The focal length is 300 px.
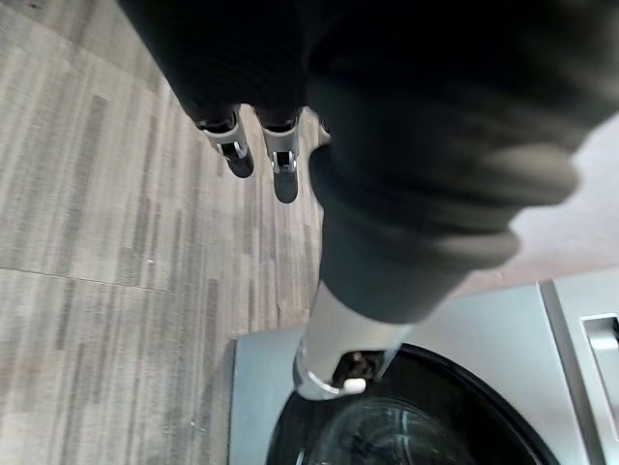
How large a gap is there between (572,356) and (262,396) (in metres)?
0.503

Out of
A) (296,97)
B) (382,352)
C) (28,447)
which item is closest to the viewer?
(296,97)

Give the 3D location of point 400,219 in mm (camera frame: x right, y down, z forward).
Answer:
(18, -7, 64)

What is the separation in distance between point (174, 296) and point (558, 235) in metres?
0.907

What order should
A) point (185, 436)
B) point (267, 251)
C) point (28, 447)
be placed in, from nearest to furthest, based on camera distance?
point (28, 447), point (185, 436), point (267, 251)

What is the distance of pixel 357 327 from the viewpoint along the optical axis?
0.295 ft

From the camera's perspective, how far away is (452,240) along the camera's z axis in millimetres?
65

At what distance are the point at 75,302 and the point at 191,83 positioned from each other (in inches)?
23.75

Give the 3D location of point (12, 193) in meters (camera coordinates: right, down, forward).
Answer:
(-0.501, -0.095, 0.493)

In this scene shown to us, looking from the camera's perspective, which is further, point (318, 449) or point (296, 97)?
point (318, 449)

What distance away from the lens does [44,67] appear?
0.575 metres

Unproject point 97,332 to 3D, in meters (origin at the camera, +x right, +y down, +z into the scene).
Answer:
(-0.383, 0.143, 0.530)

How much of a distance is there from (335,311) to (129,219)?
658 millimetres

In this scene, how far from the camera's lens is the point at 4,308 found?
1.481 ft

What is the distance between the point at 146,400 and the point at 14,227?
1.204 ft

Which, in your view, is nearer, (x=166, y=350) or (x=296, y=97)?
(x=296, y=97)

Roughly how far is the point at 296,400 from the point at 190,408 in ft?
0.767

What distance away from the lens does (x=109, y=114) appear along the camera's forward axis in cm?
64.3

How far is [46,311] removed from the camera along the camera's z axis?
48.8 cm

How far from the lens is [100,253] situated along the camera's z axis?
1.848ft

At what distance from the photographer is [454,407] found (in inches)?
15.07

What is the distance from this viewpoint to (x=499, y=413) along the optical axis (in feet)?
1.123

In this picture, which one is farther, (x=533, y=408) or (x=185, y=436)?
(x=185, y=436)
